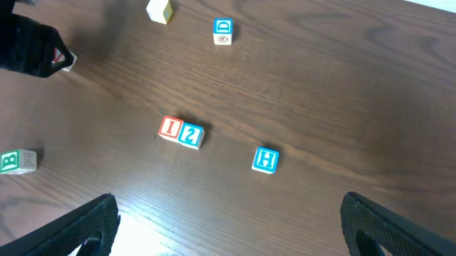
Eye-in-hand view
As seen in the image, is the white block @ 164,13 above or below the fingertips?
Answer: above
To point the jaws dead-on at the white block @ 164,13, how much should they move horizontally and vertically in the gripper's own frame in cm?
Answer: 10.8 left, then 8.5 up
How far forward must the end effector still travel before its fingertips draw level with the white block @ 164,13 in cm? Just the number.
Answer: 36.6
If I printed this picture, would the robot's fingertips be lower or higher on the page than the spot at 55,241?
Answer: higher
